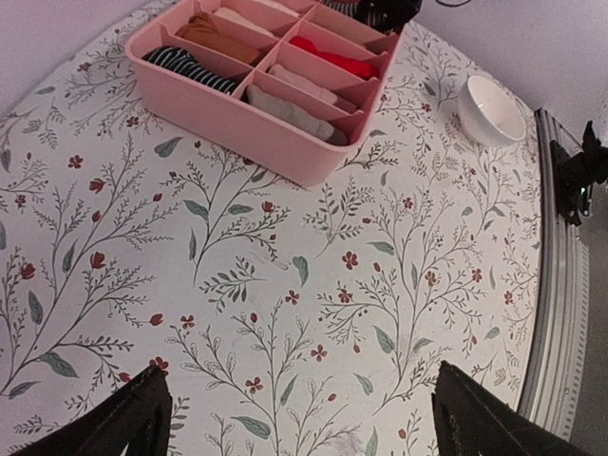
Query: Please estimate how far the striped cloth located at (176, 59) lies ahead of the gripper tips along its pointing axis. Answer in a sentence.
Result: The gripper's remaining advance to be level with the striped cloth located at (176, 59) is 24.8 centimeters.
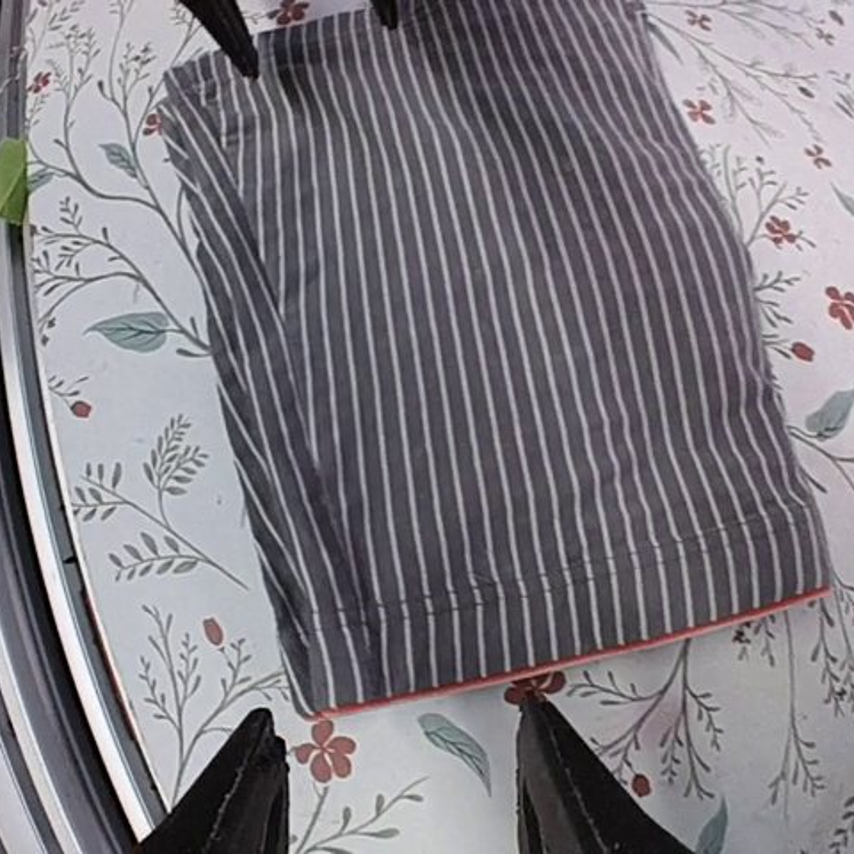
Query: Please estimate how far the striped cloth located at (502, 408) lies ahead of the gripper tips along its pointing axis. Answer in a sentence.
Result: The gripper's remaining advance to be level with the striped cloth located at (502, 408) is 9.9 centimeters.
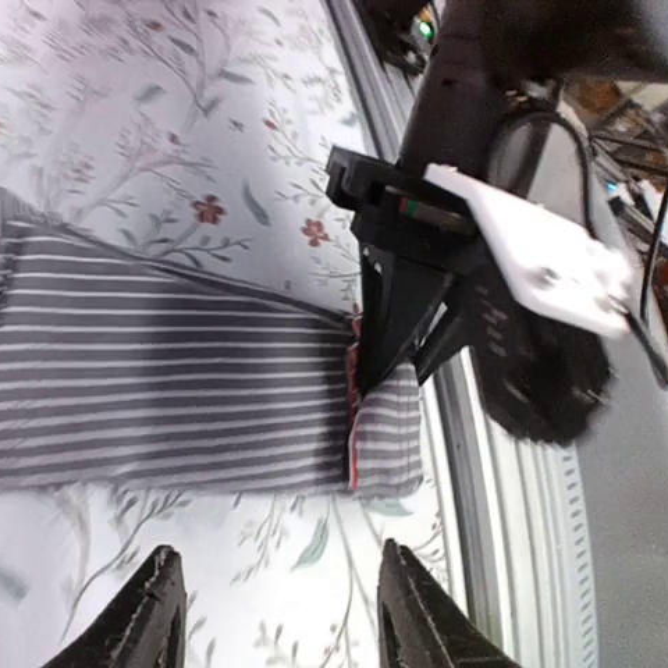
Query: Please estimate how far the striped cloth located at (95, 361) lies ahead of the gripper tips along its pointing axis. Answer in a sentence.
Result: The gripper's remaining advance to be level with the striped cloth located at (95, 361) is 9.3 centimeters.
